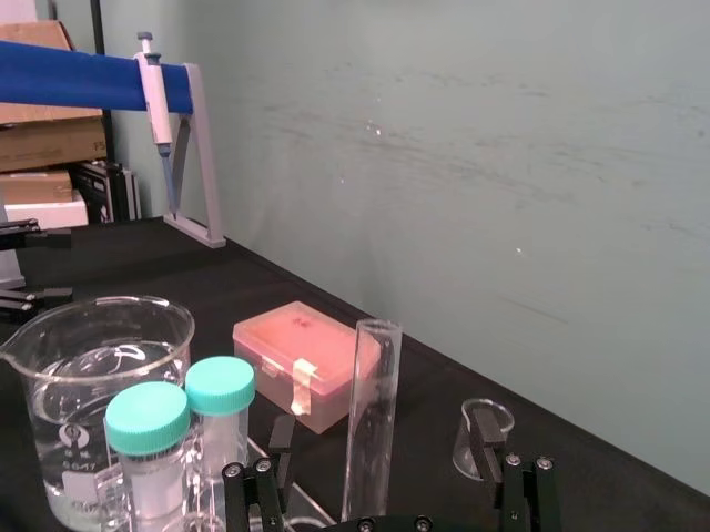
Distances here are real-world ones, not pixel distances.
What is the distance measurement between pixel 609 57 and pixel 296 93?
24.85 inches

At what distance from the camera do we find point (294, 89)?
974mm

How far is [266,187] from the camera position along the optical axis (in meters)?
1.124

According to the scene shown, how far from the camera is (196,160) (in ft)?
4.363

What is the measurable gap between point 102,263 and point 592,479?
64.3 centimetres

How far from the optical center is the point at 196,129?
0.673m

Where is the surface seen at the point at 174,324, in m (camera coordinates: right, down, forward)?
(-0.119, 0.033, 0.281)

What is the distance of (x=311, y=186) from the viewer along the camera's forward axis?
1.009m

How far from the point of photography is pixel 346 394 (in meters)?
0.368

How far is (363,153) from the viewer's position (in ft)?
2.879

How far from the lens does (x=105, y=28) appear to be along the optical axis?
5.165 feet

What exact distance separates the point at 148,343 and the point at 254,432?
12.0 centimetres

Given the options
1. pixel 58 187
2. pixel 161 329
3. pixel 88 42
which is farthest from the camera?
pixel 88 42

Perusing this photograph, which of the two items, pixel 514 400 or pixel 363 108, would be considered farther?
pixel 363 108

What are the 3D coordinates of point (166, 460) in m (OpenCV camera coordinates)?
(-0.087, 0.084, 0.195)

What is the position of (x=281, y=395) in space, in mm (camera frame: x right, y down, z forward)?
(-67, 105, 376)

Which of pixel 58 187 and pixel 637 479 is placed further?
pixel 58 187

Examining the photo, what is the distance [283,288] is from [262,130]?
0.629 metres

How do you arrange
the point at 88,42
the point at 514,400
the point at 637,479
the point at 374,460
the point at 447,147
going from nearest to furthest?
the point at 374,460
the point at 637,479
the point at 514,400
the point at 447,147
the point at 88,42

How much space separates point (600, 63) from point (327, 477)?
59.9 cm

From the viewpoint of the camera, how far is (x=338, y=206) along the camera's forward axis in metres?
0.959

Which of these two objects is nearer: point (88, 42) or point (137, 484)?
point (137, 484)

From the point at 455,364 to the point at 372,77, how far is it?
588mm
